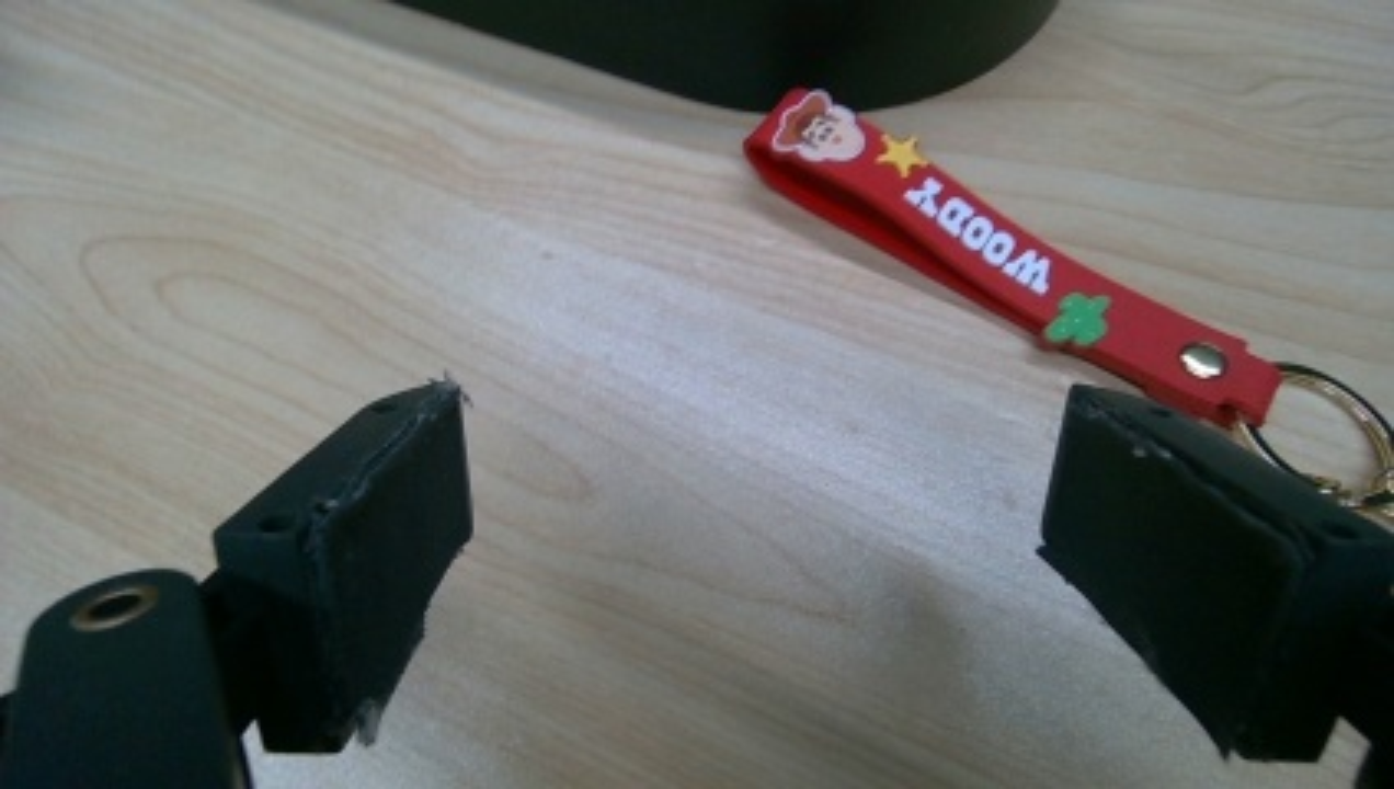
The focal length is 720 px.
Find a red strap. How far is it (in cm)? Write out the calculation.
Pixel: (853, 172)
Opposite edges: (766, 120), (1267, 402)
Span in the image = sqrt((1267 - 766)^2 + (402 - 120)^2) = 575 px
Actual span: about 10.6 cm
Distance from the camera = focal length * actual span / span in the image = 720 * 10.6 / 575 = 13.3 cm
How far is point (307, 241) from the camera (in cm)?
15.3
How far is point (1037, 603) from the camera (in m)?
0.117
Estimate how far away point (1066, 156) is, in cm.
15.9
